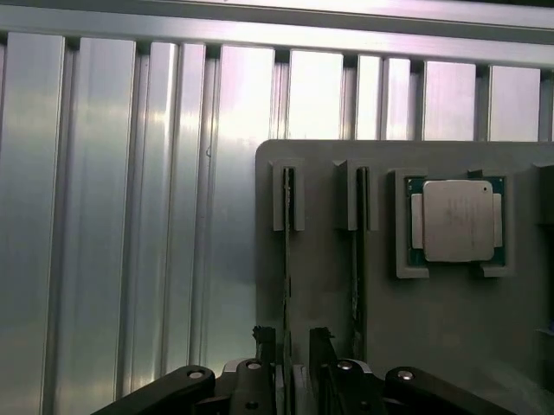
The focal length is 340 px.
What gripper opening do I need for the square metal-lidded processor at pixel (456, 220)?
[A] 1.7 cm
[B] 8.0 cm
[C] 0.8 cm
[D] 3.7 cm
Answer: D
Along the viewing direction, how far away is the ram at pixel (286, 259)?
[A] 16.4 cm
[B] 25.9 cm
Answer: A
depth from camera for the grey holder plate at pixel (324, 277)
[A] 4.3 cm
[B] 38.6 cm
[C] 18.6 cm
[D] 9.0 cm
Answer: C
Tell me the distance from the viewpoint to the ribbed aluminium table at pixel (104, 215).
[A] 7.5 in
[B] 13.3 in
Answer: A
